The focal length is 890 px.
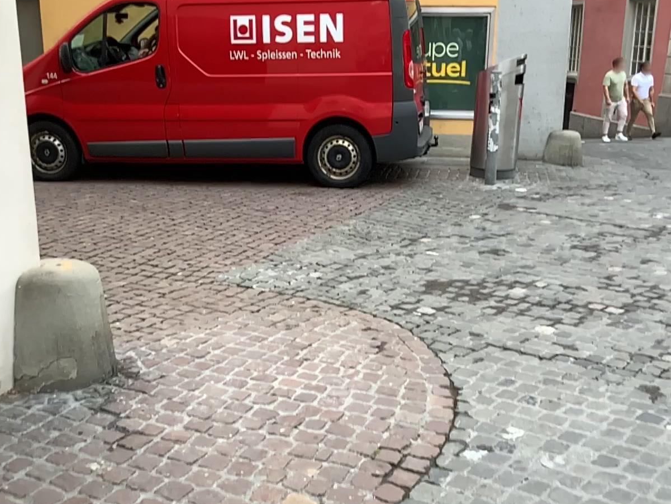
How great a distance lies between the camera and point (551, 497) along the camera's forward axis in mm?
2859

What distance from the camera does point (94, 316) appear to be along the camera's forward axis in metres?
3.68

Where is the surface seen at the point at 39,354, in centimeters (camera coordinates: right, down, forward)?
(-120, 42, 362)

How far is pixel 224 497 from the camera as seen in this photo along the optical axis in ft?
9.40

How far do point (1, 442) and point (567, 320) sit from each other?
285cm

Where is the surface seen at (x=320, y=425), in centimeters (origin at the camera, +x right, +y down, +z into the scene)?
(-6, 66, 338)

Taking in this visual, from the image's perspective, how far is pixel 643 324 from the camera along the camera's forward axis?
15.0ft

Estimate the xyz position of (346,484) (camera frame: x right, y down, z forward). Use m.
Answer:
(0.03, 0.78, 2.96)

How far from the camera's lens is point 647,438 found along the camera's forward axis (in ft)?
10.7

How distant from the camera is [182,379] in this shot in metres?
3.77

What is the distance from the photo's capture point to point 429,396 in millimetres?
3694

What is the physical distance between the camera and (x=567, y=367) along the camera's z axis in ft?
13.2

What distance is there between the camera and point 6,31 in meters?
3.42
